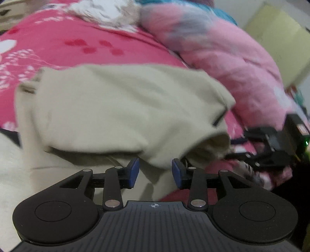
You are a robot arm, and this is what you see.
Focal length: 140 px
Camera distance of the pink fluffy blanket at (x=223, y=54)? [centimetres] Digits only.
46.5

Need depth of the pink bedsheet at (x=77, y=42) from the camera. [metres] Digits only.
0.355

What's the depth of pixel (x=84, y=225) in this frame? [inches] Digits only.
1.8

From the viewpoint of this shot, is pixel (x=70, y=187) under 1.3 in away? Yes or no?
No

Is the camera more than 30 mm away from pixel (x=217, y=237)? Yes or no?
Yes

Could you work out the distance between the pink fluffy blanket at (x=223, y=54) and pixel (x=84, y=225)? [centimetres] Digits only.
60.3

